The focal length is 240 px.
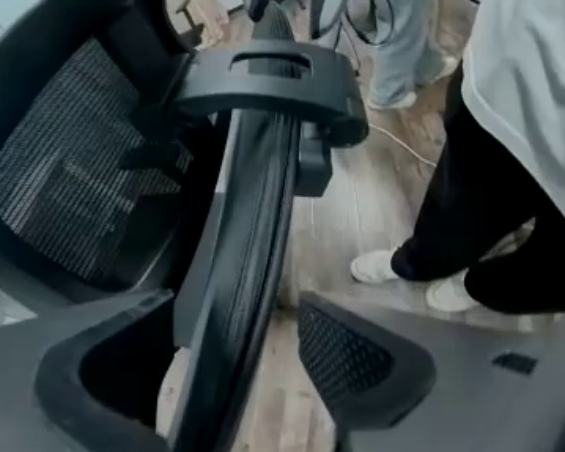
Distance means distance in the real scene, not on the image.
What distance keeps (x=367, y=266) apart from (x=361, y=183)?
0.38 meters

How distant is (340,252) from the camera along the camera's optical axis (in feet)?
3.20

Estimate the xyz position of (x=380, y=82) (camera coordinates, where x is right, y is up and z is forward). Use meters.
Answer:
(0.536, 0.720, 1.079)

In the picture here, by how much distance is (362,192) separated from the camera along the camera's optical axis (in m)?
1.04

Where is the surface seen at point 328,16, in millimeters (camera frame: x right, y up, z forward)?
(44, 164, 147)

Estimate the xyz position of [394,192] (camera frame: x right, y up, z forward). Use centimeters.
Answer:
(48.2, 13.0, 99.3)

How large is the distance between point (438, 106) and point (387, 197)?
2.026ft

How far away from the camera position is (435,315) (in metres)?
0.80

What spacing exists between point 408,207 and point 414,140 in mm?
350

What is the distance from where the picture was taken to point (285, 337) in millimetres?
910

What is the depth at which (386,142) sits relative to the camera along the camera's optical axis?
108.7 centimetres

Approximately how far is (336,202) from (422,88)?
854 mm

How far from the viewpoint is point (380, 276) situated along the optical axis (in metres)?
0.87

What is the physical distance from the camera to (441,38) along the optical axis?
1.16m

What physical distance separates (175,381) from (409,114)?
1732 millimetres

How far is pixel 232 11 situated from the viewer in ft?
8.50

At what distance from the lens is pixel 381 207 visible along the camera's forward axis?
0.99 m

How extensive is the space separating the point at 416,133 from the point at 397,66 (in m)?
0.34
